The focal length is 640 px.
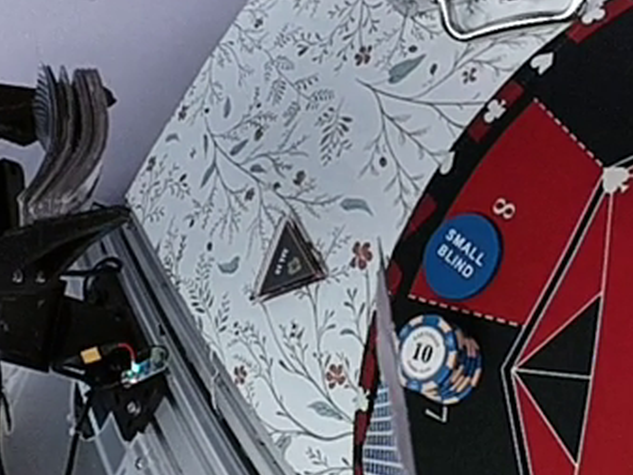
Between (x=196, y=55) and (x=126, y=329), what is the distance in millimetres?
329

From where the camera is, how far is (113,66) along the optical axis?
2.220 feet

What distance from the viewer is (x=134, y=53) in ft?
2.23

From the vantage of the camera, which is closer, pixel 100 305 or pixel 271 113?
pixel 271 113

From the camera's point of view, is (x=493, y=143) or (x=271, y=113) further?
(x=271, y=113)

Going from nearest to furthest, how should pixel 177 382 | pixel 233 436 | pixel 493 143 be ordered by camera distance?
pixel 493 143 → pixel 233 436 → pixel 177 382

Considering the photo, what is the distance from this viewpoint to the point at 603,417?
0.853 feet

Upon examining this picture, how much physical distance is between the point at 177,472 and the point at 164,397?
0.07m

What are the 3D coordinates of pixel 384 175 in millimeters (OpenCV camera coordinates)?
(44, -40, 413)

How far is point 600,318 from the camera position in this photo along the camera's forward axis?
0.908ft

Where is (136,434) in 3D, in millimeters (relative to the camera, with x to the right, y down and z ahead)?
(-156, 167, 516)

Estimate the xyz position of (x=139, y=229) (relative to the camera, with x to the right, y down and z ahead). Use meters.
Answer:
(-0.179, -0.006, 0.634)

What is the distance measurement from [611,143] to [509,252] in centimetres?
7.8

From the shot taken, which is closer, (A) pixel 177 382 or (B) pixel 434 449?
(B) pixel 434 449

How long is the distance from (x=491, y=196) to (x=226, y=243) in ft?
0.79

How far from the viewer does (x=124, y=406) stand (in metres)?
0.53

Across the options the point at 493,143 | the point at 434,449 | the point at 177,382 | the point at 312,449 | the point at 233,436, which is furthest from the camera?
the point at 177,382

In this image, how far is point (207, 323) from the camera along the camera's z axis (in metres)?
0.50

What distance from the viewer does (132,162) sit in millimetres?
740

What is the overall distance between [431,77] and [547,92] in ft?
0.31

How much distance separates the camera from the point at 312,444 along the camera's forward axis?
0.38 metres

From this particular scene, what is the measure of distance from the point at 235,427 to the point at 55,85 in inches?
11.09

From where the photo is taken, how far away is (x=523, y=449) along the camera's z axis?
0.929 feet
